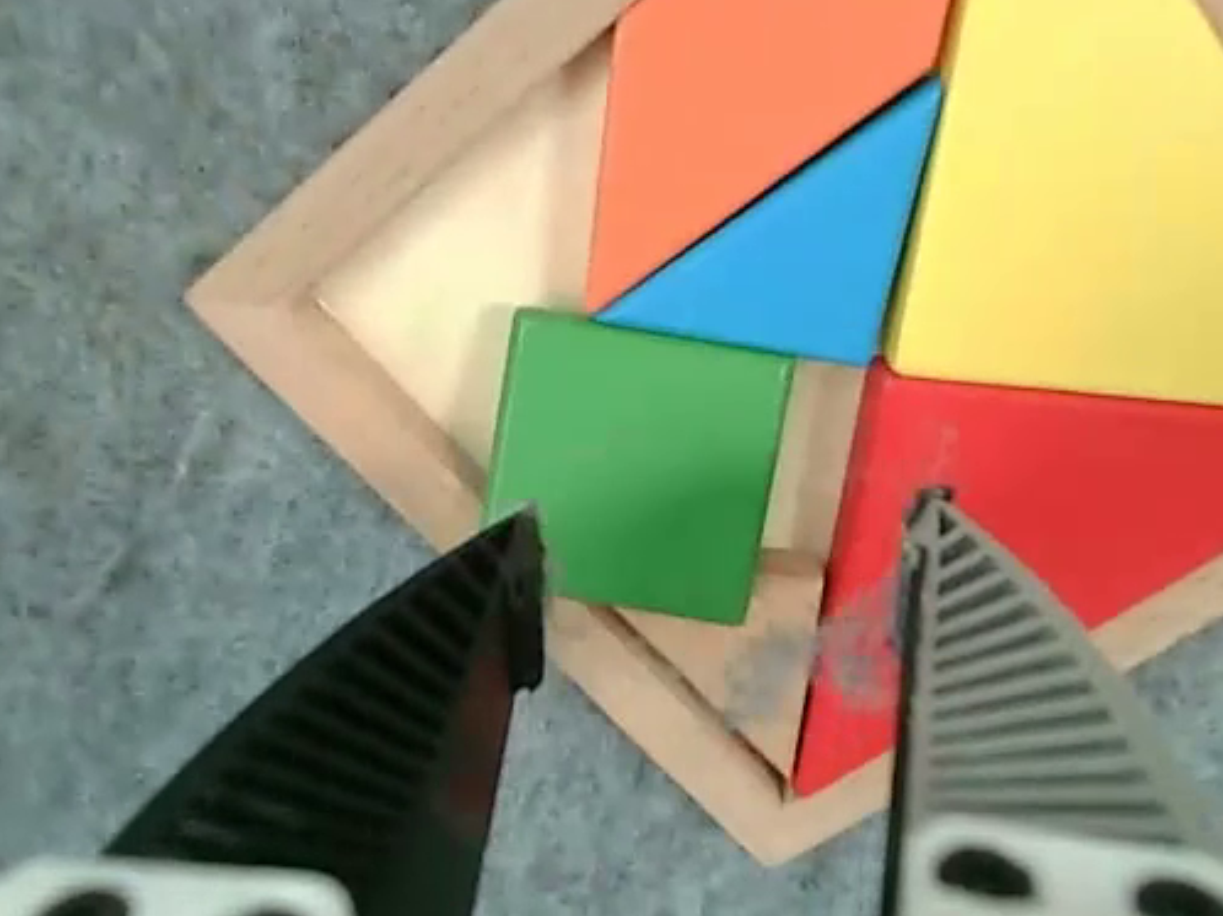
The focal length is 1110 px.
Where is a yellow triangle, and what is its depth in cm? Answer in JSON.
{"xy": [1123, 234], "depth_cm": 12.8}
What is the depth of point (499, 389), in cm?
14.8
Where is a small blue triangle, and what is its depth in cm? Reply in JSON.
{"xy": [794, 276], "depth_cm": 13.2}
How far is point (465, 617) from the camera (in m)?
0.11
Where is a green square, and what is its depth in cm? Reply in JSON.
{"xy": [637, 435], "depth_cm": 14.0}
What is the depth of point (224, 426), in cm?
15.5
